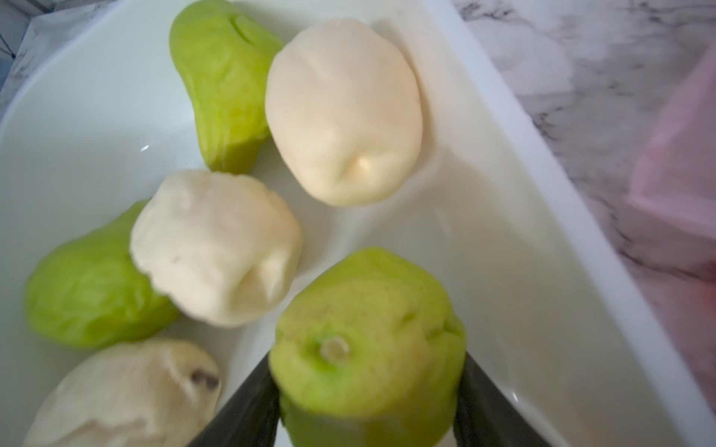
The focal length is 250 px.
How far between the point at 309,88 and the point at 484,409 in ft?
0.355

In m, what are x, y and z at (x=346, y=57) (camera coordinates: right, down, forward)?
(-0.005, -0.056, 0.091)

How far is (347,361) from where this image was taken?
2.56 inches

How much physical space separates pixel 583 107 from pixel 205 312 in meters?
0.204

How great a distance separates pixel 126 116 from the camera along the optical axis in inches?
6.13

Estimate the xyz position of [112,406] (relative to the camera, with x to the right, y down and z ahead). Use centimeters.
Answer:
(-10.7, 7.4, 10.8)

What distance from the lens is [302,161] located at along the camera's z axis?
0.094 m

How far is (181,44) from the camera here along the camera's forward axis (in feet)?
0.409

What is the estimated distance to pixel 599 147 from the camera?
12.7 centimetres

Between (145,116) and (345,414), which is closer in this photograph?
(345,414)

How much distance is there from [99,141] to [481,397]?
0.230 metres

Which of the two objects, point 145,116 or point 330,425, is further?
point 145,116

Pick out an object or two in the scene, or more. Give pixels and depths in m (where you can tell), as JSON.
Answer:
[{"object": "tray", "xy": [465, 240]}, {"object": "green pear", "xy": [368, 340], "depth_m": 0.066}]

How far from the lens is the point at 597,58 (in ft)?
0.444

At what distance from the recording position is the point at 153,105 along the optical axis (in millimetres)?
159

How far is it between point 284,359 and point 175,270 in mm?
62

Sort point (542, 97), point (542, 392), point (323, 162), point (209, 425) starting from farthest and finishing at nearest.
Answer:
point (542, 97)
point (542, 392)
point (323, 162)
point (209, 425)

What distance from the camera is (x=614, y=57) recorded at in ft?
0.438
